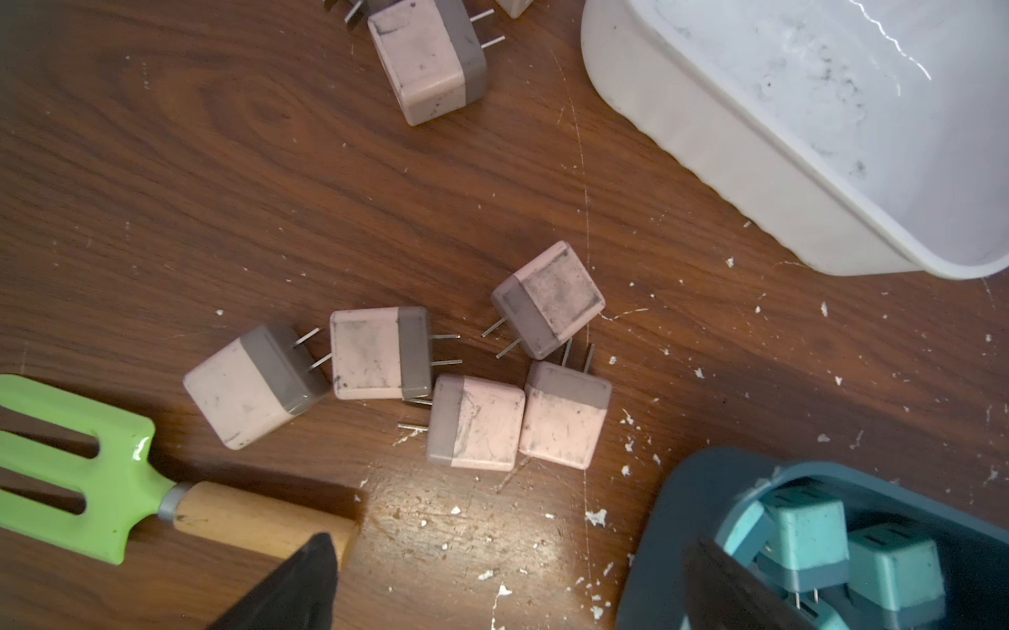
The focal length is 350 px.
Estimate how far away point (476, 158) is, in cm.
19.2
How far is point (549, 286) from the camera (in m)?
0.17
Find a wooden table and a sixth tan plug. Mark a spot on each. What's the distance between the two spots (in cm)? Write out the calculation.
Wooden table: pixel (165, 191), depth ≈ 17.2 cm
Sixth tan plug: pixel (425, 60), depth ≈ 16.0 cm
Offset across the image ≈ 13.9 cm
Depth offset = 17.2 - 16.0 = 1.2 cm
Total distance = √(offset across the image² + depth offset²) = √(13.9² + 1.2²) = 14.0 cm
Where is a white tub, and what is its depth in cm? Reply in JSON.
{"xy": [709, 143], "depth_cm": 17.2}
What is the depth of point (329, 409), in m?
0.19
